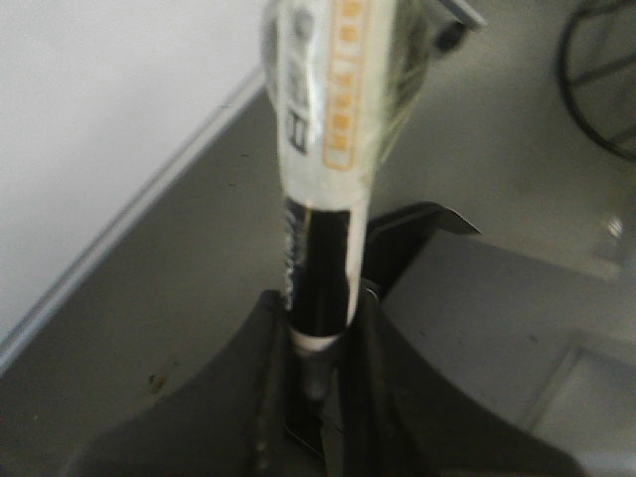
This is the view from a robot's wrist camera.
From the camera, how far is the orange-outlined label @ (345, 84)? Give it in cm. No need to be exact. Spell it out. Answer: Seven centimetres
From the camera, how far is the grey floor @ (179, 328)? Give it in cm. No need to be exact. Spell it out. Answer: Ninety-three centimetres
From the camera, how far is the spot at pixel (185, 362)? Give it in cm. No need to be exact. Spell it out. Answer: Ninety-three centimetres
